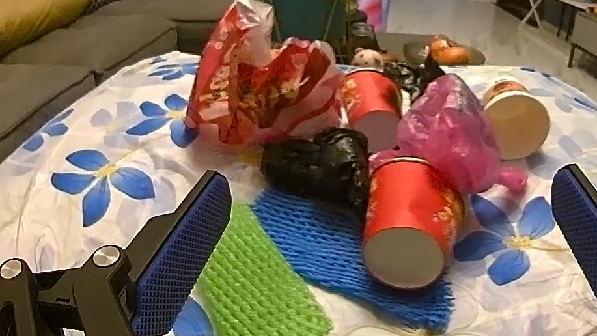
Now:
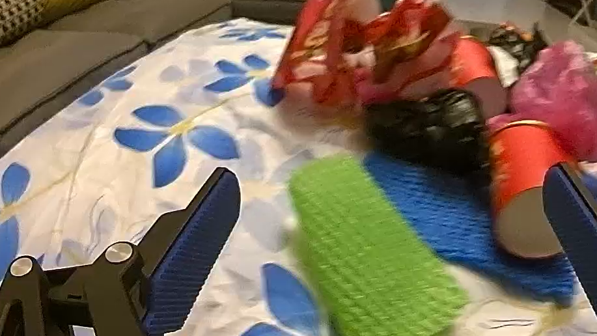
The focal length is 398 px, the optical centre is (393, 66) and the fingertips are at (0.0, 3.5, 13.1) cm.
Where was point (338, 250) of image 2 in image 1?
[220, 281]
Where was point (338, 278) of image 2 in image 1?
[219, 304]
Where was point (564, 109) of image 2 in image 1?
[436, 147]
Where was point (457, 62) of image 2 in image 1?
[352, 97]
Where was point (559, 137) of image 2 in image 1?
[436, 173]
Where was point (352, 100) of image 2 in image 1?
[254, 139]
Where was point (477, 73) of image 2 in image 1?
[372, 106]
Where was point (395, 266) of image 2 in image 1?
[267, 295]
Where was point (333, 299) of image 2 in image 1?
[217, 322]
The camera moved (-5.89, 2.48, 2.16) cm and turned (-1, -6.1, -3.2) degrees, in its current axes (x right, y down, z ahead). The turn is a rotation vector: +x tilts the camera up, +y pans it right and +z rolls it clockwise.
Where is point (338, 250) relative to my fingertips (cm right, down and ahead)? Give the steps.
Same point in image 1: (220, 281)
Lens distortion: too large to triangulate
Depth: about 18.3 cm
Right of the camera: about -2.7 cm
Down from the camera: about 9.2 cm
Offset = (right, down, depth) - fingertips = (-2.7, 9.2, 18.3) - (0.0, 3.5, 13.1) = (-2.7, 5.7, 5.2) cm
Is that point where the fingertips would close? no
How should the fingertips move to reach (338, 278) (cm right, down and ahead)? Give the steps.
Same point in image 1: (219, 304)
Lens distortion: too large to triangulate
Depth: about 17.1 cm
Right of the camera: about -2.7 cm
Down from the camera: about 10.2 cm
Offset = (right, down, depth) - fingertips = (-2.7, 10.2, 17.1) - (0.0, 3.5, 13.1) = (-2.7, 6.7, 4.0) cm
Is that point where the fingertips would close? no
